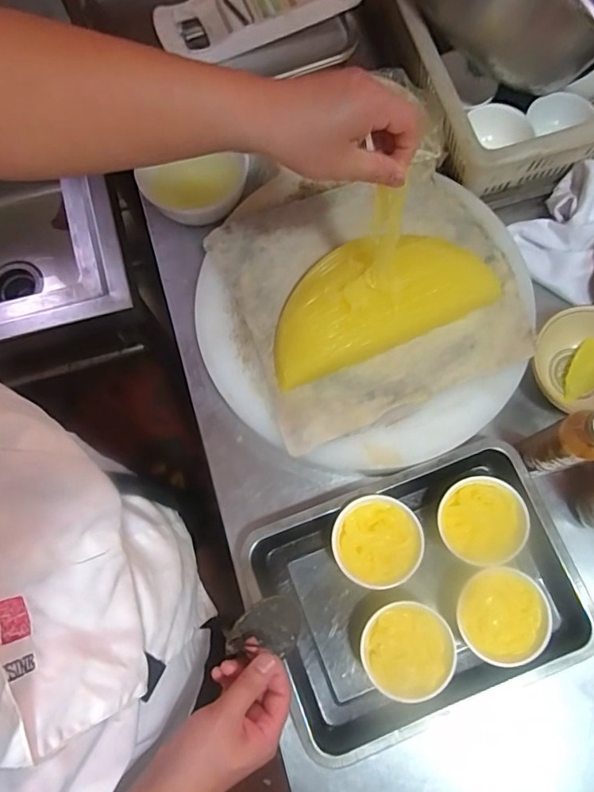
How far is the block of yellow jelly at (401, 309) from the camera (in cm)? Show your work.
Edge pixels: (274, 369), (495, 272)
True size ≈ 31.4 cm
Size in pixels = √((495 - 274)² + (369 - 272)²) = 241 px
Focal length ≈ 490 px
Depth = focal length · true size / size in pixels = 490 · 31.4 / 241 = 63.8 cm
